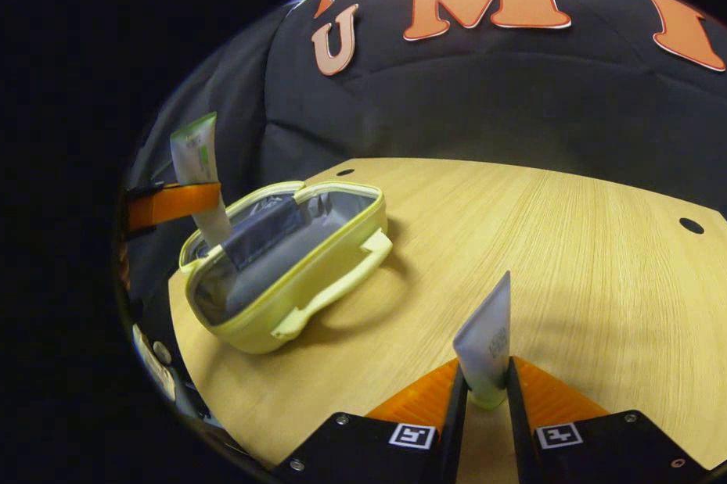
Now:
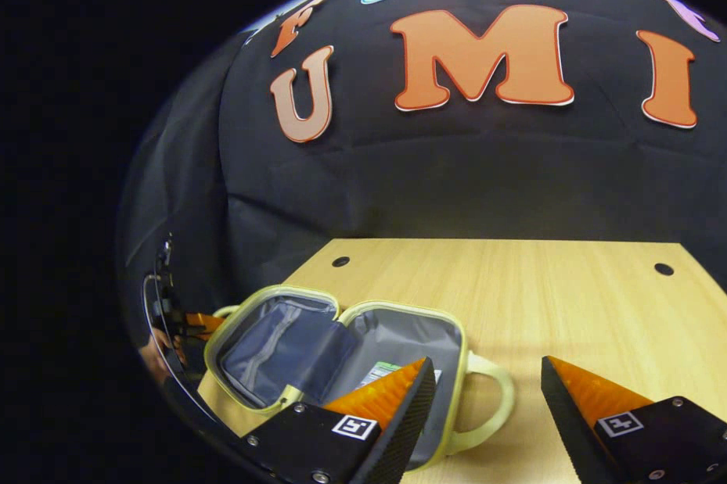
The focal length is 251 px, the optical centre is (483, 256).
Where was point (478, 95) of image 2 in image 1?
[474, 22]
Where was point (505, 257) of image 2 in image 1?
[497, 178]
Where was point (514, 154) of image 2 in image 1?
[514, 72]
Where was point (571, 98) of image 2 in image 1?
[568, 23]
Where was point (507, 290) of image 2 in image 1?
[479, 203]
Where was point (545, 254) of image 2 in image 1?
[543, 181]
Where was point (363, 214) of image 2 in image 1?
[376, 135]
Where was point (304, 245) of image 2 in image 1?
[323, 164]
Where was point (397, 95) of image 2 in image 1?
[405, 30]
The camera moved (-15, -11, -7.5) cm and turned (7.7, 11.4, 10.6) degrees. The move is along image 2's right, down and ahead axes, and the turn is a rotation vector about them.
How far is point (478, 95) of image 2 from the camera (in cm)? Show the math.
Same point in image 1: (474, 22)
Lens distortion: too large to triangulate
Depth by eye ≈ 39.1 cm
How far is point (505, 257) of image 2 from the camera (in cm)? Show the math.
Same point in image 1: (497, 178)
Lens distortion: too large to triangulate
Depth by eye ≈ 58.2 cm
